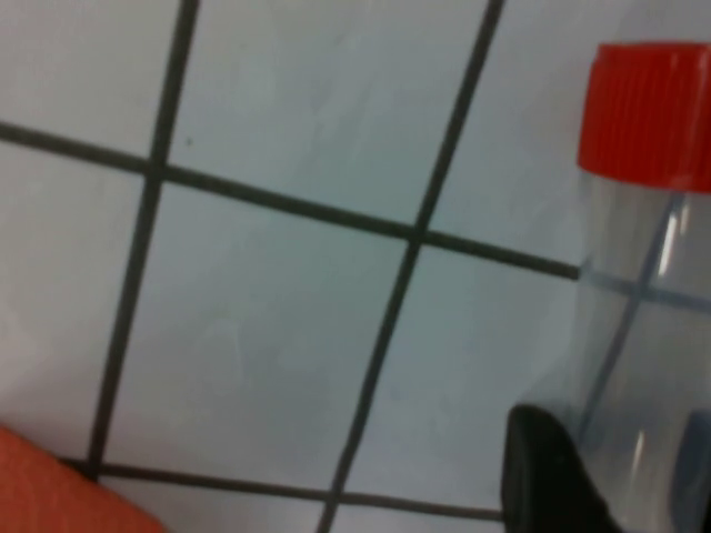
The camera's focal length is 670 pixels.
Checking: how far is the spot at pixel (556,231) from my camera right now? Answer in centimeters. Leave out the unit.
11.6
Does the gap between the lens and the spot at pixel (414,90) exceed 4 centimetres? Write 1 for yes and 0 for no.
1
Is the spot at pixel (26,398) out past 6.2 centimetres from the camera? Write 1 for yes and 0 for no.
1
What's the camera depth reading for the spot at pixel (709,220)? Answer in centimeters. Leave out the unit.
11.8
Give me the direct distance from the spot at pixel (521,462) to the spot at pixel (414,90). Answer in centimeters. Leave out the unit.
5.7
Checking: how far is the spot at pixel (392,247) from my camera right now? Answer in centimeters. Leave out the unit.
11.0
